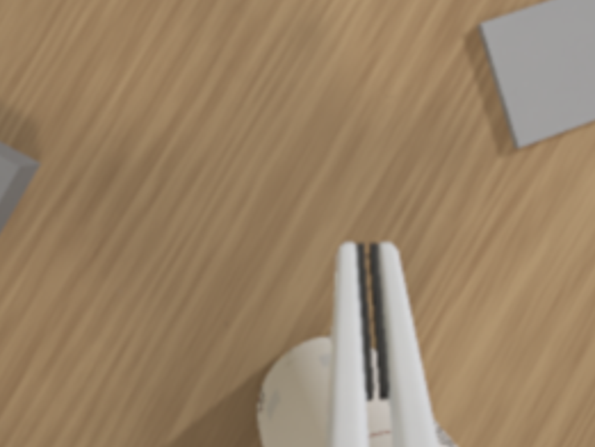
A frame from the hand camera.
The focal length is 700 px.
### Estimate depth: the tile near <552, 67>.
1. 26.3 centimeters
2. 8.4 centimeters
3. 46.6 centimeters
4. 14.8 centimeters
1

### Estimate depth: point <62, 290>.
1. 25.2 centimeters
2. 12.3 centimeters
1

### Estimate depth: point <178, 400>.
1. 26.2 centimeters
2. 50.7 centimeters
1

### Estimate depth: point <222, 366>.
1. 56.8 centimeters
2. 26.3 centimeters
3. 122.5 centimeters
2

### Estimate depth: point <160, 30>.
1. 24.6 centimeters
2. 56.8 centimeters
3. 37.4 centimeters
1

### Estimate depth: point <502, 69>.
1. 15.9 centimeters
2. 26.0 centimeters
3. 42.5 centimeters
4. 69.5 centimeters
2

